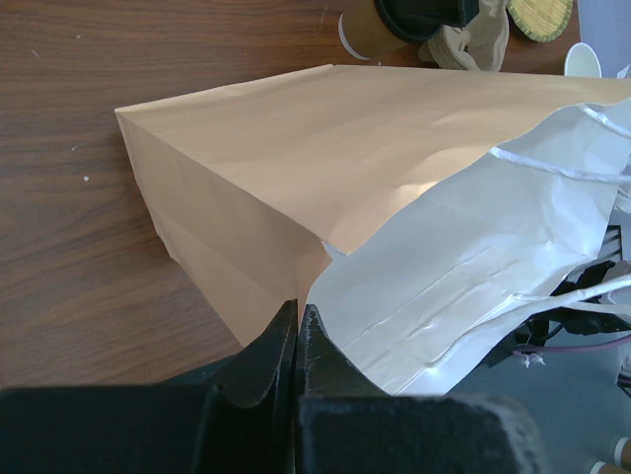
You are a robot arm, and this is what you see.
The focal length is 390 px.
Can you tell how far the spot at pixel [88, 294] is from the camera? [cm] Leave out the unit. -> 32.9
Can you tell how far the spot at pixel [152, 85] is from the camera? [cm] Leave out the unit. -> 34.7
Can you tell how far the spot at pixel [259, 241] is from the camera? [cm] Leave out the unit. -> 15.6
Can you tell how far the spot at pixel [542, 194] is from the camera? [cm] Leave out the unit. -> 28.4
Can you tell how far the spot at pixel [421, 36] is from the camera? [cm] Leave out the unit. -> 37.3
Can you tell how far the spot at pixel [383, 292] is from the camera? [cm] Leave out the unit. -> 25.3
